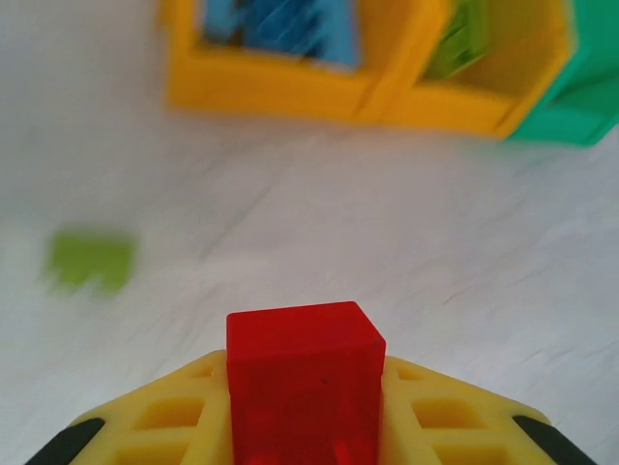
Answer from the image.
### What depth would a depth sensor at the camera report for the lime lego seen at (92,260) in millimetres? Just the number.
179

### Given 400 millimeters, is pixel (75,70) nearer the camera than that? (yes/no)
yes

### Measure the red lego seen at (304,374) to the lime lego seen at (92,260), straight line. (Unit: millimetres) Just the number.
147

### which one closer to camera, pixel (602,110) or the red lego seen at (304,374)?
red lego seen at (304,374)

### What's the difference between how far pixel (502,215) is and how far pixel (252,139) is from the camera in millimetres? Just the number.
98

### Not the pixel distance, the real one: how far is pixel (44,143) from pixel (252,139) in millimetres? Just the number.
103

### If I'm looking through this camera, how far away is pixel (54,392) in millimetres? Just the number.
169

